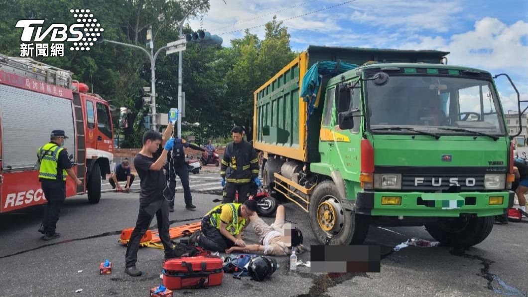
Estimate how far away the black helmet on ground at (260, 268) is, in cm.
460.9
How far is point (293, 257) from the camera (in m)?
5.008
